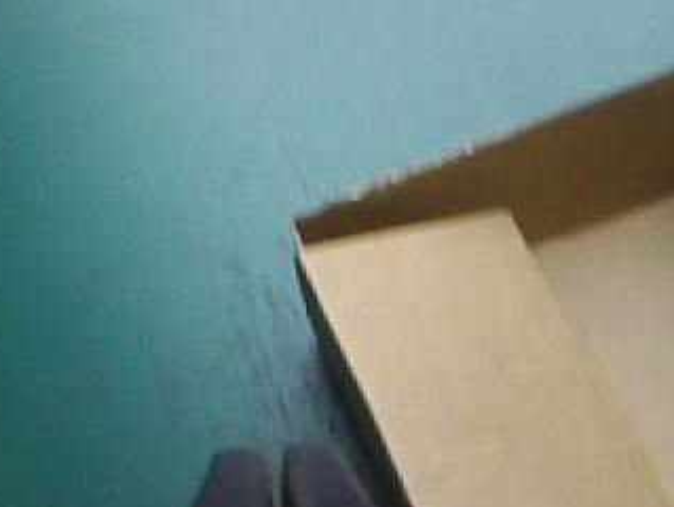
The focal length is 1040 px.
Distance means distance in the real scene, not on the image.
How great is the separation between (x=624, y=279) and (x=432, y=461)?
18.0 cm

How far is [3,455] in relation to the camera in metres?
0.473

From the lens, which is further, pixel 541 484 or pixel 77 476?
pixel 77 476

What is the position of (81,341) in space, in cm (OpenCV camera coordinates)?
(-12.3, 4.2, 49.5)

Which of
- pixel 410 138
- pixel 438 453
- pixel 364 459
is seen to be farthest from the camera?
pixel 410 138

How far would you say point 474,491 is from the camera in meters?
0.347

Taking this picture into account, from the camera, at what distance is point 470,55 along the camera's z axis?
0.550 metres

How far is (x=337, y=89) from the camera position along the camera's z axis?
54.6 cm

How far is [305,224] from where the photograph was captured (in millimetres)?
390

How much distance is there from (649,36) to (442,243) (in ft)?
0.701

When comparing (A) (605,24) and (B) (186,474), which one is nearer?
(B) (186,474)

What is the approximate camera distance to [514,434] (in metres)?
0.365

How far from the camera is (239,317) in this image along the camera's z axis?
495 mm

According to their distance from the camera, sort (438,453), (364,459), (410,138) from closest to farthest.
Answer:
(438,453) < (364,459) < (410,138)

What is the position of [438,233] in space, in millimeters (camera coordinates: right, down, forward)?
(39, -8, 406)

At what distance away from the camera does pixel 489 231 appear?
418 mm

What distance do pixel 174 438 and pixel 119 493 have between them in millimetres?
34

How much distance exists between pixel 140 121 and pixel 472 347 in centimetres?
24.8

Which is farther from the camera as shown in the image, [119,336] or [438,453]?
[119,336]

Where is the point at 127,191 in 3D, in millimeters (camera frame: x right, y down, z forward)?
(-107, -32, 528)

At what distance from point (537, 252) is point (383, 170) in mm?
86

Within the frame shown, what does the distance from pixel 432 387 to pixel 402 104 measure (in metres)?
0.215

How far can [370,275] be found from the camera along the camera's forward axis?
1.248ft
